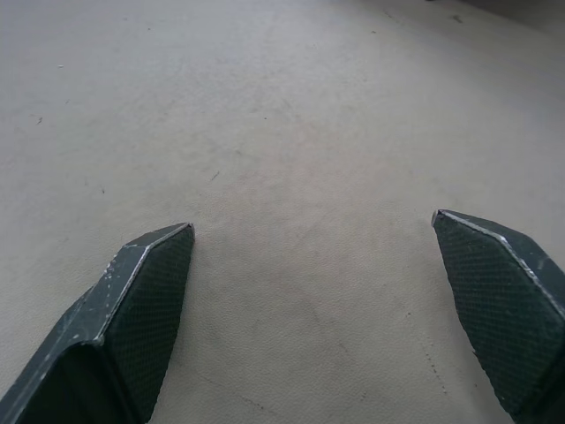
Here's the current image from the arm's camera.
Query: Estimate the distance between the camera and the spot at [523, 240].
A) 45 mm
B) 71 mm
C) 19 mm
D) 29 mm
Result: B
Query: Kindly provide the distance between the spot at [291, 113] and the spot at [402, 348].
A) 53 mm
B) 93 mm
C) 30 mm
D) 17 mm
Result: B
Query: Quick one: depth of the spot at [212, 123]?
A) 133 mm
B) 436 mm
C) 198 mm
D) 294 mm
Result: A
Query: Give me the range from the camera to the spot at [244, 267].
A) 162 mm
B) 104 mm
C) 253 mm
Result: B
Query: Which would the camera see as farther away: the spot at [402, 348] or the spot at [291, 113]?
A) the spot at [291, 113]
B) the spot at [402, 348]
Result: A
Query: Could you estimate how far the spot at [17, 320] is from the camera?
A) 91 mm
B) 48 mm
Result: A
Query: Between the spot at [212, 123] and the spot at [523, 240], how far is it?
A) 57 mm
B) 107 mm
C) 30 mm
Result: B
